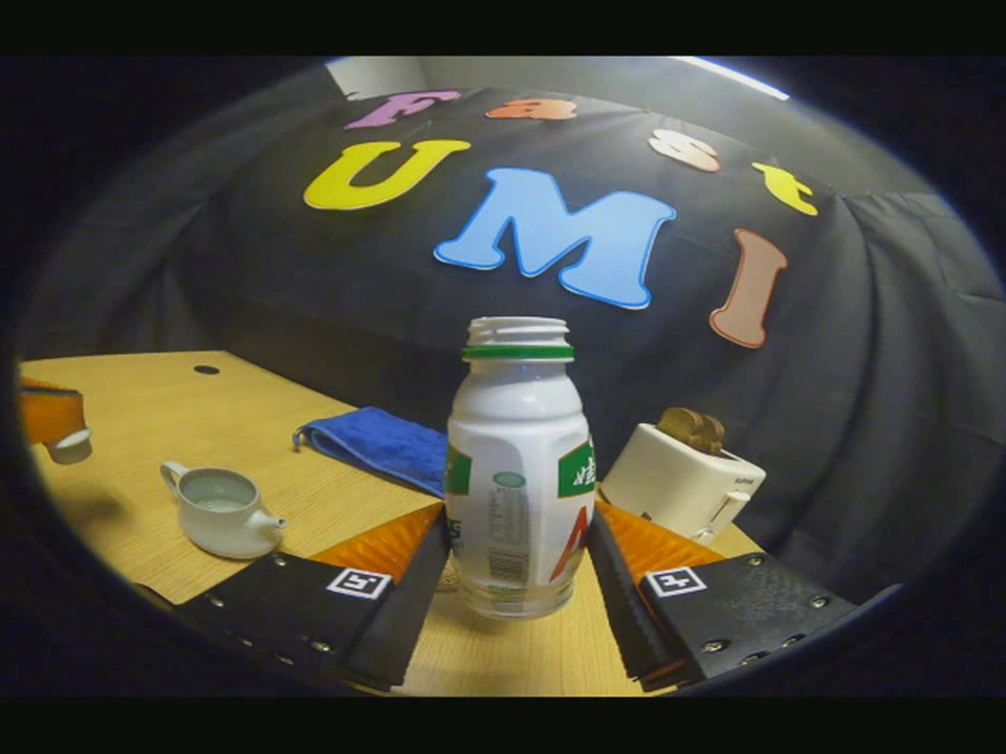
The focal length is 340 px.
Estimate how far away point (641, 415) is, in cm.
56.2
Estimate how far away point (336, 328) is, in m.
0.616
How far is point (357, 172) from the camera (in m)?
0.530
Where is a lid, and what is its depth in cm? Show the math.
Location: (525, 338)
Edge pixels: (469, 337), (565, 339)
Size in the image = √((565 − 469)² + (339 − 337)²) = 96 px
True size ≈ 3.2 cm
Depth = focal length × true size / size in the image = 340 × 3.2 / 96 = 11.3 cm
